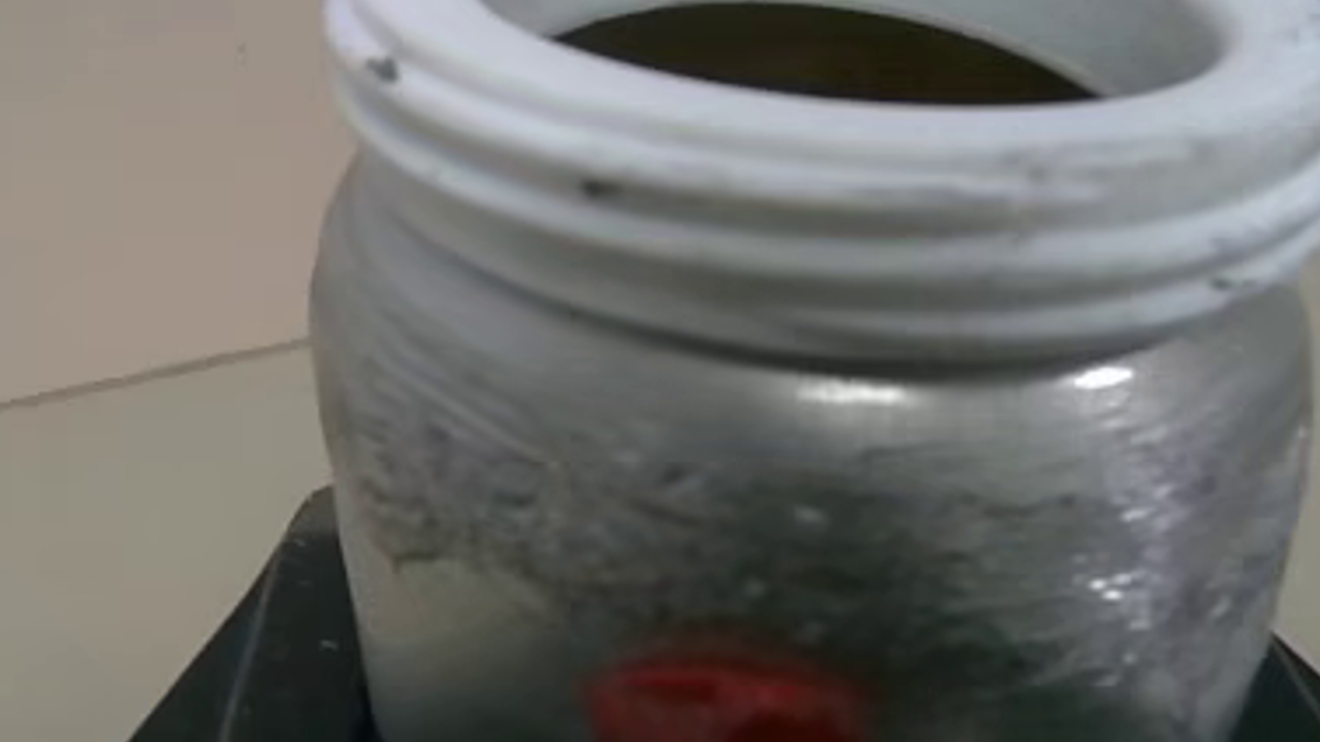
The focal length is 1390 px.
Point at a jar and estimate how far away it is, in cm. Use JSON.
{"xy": [817, 582], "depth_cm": 5.2}
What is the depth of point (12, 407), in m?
0.20
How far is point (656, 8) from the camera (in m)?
0.07
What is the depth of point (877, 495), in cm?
5.1
